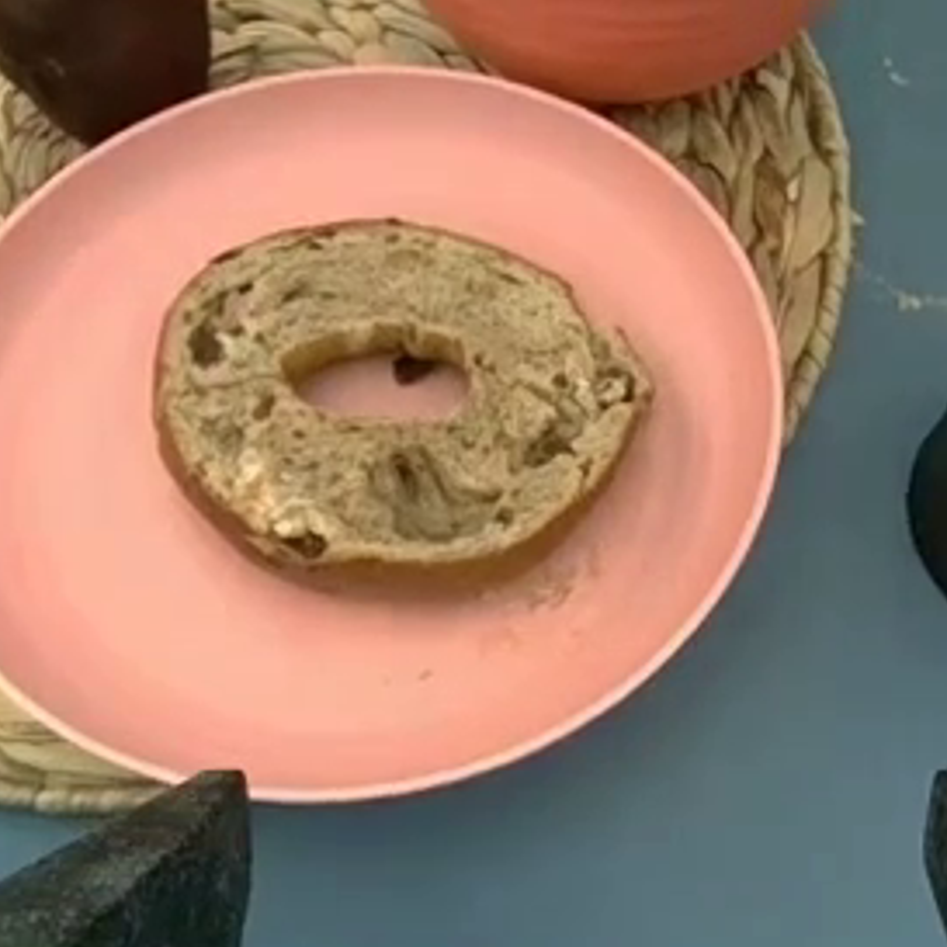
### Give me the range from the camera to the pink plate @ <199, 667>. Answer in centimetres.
25.2 centimetres

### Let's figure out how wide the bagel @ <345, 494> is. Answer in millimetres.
112 millimetres

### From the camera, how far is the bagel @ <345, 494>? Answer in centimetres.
24.2 centimetres

